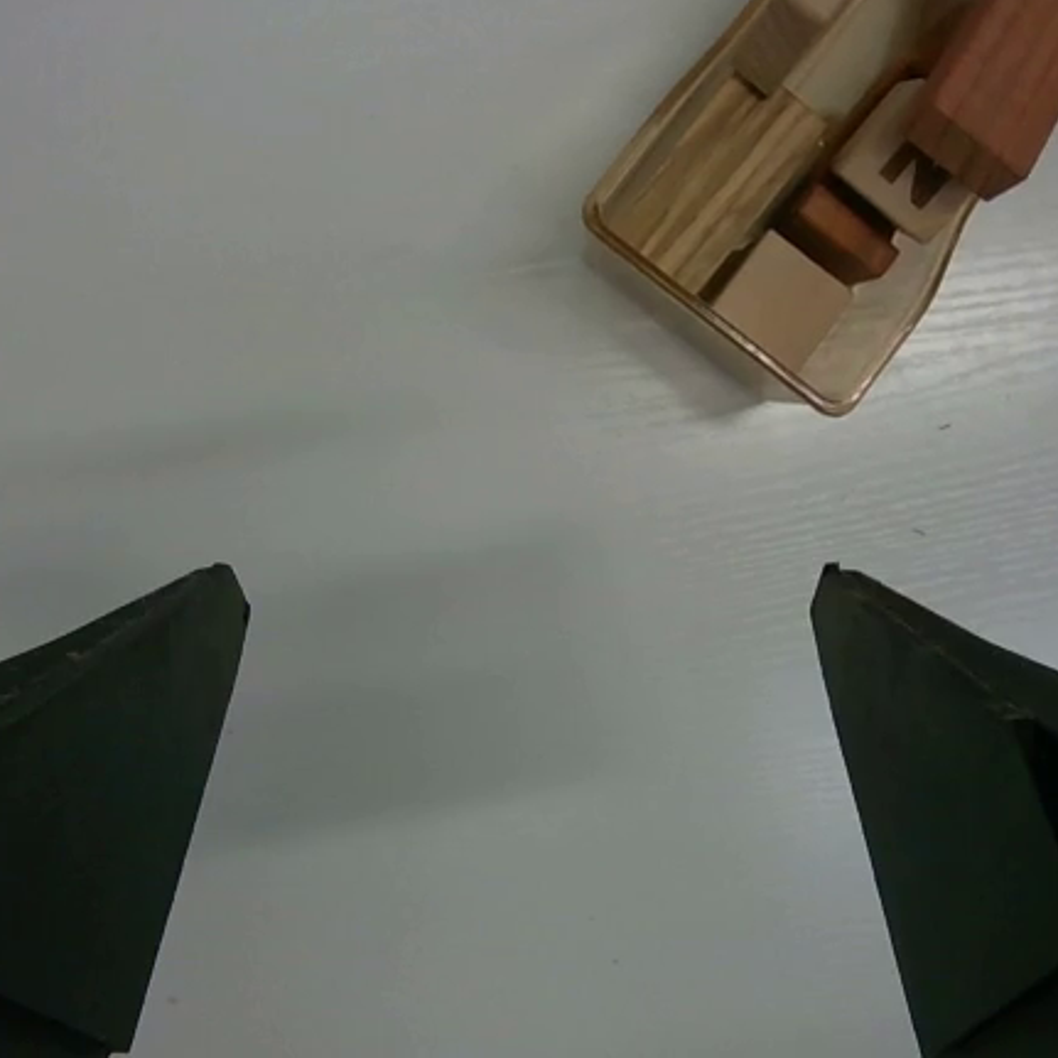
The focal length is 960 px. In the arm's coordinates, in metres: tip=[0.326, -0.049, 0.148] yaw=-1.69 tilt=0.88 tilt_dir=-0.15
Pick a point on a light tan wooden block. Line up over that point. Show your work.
Light tan wooden block: pixel (914, 192)
Where the gripper would land: (525, 533)
Error right in the picture ~ 0.100 m
Error up in the picture ~ 0.089 m
Picture right, in the arm's axes = (cos(yaw), sin(yaw)) = (cos(-1.69), sin(-1.69)) = (-0.119, -0.993)
Picture up, in the arm's axes = (-sin(yaw), cos(yaw)) = (0.993, -0.119)
Move = error right * picture right + error up * picture up = 0.100 * (-0.119, -0.993) + 0.089 * (0.993, -0.119) = (0.076, -0.110) m
Goal = tip + move = (0.326, -0.049) + (0.076, -0.110) = (0.402, -0.159) m
Distance to move = sqrt(0.076**2 + (-0.110)**2) = 0.134 m
Lined up already (within 0.02 m)? 0.134 >= 0.02, so no
